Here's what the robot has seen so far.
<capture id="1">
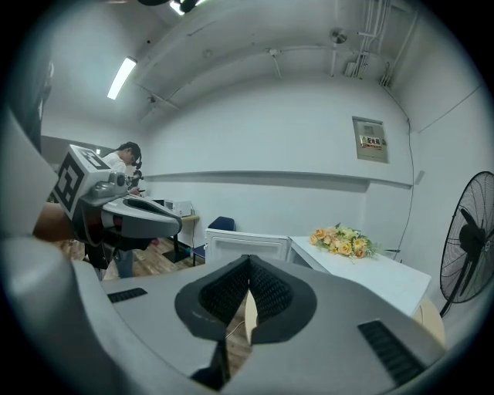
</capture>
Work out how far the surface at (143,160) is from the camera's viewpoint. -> 2.79 metres
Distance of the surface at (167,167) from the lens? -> 2.17 metres
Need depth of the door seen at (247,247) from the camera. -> 0.46 metres
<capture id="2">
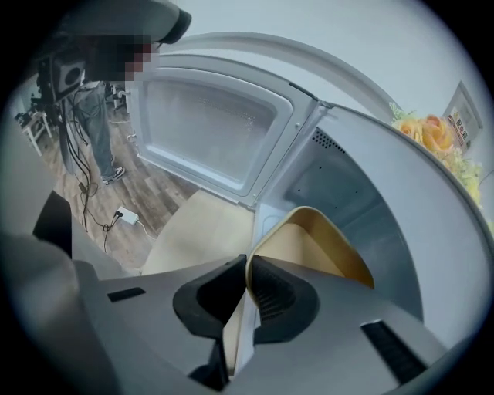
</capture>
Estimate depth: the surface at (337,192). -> 0.22 metres
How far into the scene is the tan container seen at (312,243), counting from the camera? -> 0.14 metres
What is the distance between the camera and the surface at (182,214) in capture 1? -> 1.67 metres
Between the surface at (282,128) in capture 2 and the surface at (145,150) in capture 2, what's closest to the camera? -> the surface at (282,128) in capture 2
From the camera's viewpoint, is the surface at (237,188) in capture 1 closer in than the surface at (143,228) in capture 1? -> no
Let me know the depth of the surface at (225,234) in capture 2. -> 0.23 metres
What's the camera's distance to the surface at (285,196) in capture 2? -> 0.23 metres
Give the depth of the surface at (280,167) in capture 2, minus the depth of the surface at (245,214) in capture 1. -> -1.43 metres
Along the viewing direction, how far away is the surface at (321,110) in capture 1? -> 1.10 metres
